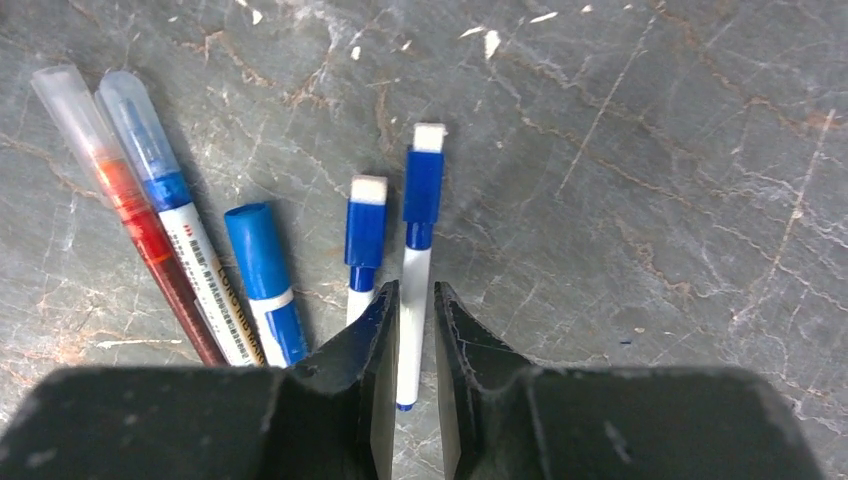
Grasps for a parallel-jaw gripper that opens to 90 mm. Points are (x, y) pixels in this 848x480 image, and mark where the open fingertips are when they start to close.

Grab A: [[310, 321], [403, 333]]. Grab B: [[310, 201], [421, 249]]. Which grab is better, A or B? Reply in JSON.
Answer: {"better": "B", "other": "misses"}

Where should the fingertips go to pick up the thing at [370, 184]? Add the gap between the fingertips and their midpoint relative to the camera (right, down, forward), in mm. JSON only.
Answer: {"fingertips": [[316, 231], [415, 244]], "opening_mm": 35, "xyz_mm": [-20, -1, 153]}

